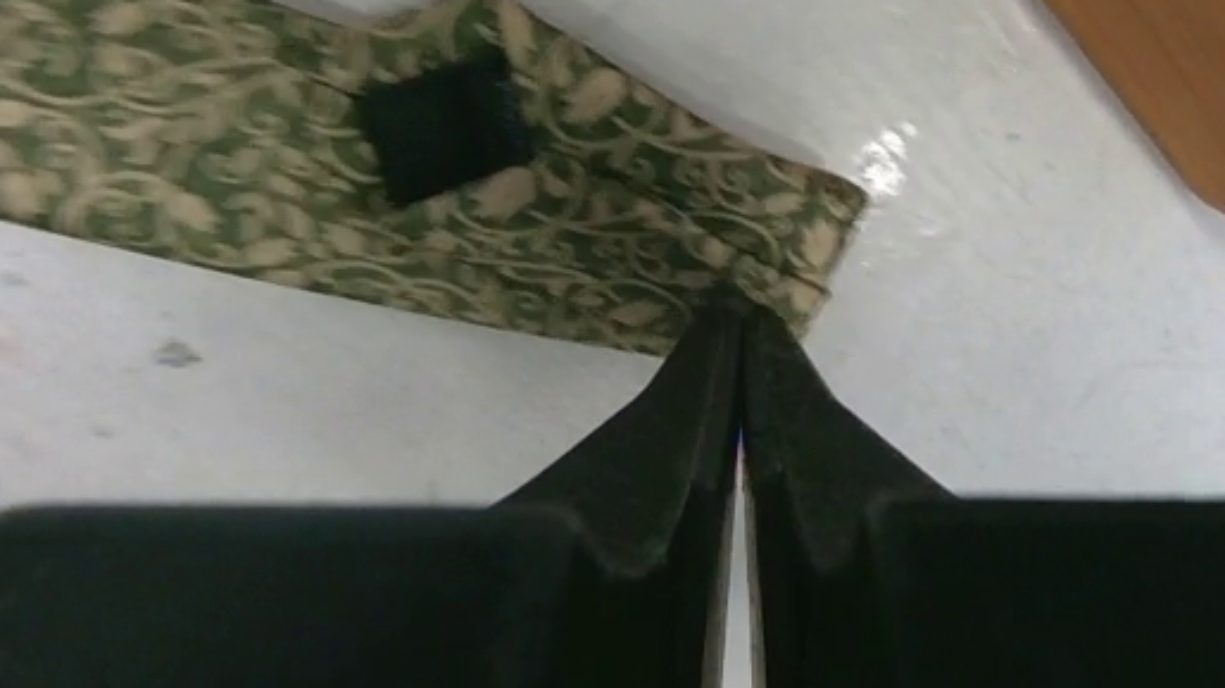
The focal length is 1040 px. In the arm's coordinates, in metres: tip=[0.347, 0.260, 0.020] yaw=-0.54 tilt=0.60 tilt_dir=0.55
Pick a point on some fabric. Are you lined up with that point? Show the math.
Fabric: at (13, 77)
Going straight down, the gripper lands at: (719, 301)
Error right in the picture ≈ -0.084 m
Error up in the picture ≈ 0.042 m
Picture right, in the arm's axes = (cos(yaw), sin(yaw)) = (cos(-0.54), sin(-0.54)) = (0.858, -0.514)
Picture up, in the arm's axes = (-sin(yaw), cos(yaw)) = (0.514, 0.858)
Move = error right · picture right + error up · picture up = -0.084 · (0.858, -0.514) + 0.042 · (0.514, 0.858) = (-0.050, 0.079) m
Target = tip + move = (0.347, 0.260) + (-0.050, 0.079) = (0.297, 0.339) m
Length of the move = √((-0.050)² + 0.079²) = 0.093 m
Lined up (within 0.02 m)? 0.093 ≥ 0.02, so no
